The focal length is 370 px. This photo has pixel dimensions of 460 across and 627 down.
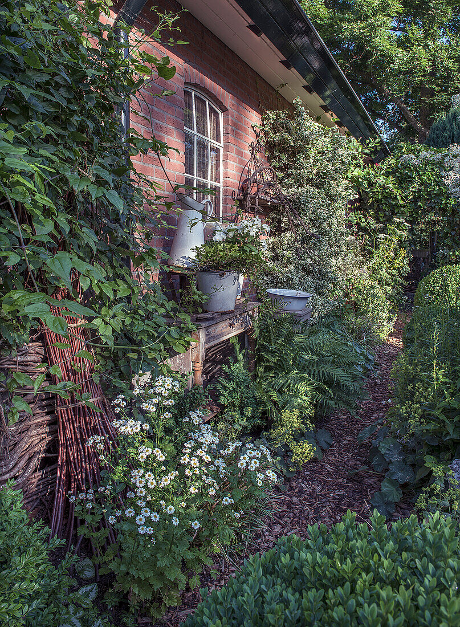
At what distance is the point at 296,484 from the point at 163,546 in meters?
1.30

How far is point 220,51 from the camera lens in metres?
3.65

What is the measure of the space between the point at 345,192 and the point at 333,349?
118 inches

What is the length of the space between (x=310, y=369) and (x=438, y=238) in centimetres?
651

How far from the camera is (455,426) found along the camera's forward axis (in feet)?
6.62

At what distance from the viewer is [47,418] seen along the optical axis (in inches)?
65.8

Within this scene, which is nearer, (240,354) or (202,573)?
(202,573)

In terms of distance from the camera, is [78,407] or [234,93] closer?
[78,407]

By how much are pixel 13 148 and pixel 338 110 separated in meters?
5.70

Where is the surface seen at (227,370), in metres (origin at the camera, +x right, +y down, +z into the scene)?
(-0.02, 0.43, 2.80)

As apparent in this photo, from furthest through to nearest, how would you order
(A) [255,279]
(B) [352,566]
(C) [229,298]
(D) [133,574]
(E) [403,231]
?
(E) [403,231] > (A) [255,279] > (C) [229,298] > (D) [133,574] > (B) [352,566]

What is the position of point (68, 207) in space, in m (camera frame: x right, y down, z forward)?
(-0.68, -0.44, 1.56)

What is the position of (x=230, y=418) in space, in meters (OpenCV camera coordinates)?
(0.00, 0.69, 2.42)

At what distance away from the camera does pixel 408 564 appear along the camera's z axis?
2.86 ft

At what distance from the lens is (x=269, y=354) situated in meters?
3.23

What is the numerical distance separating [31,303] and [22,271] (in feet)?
1.38

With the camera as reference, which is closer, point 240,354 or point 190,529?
point 190,529

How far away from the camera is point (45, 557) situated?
118 cm

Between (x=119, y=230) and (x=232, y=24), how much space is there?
2.82 metres

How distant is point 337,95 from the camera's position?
199 inches

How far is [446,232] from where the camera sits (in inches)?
293

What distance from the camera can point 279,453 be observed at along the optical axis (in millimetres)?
2535

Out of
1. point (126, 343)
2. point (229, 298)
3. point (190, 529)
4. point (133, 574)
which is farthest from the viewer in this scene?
point (229, 298)
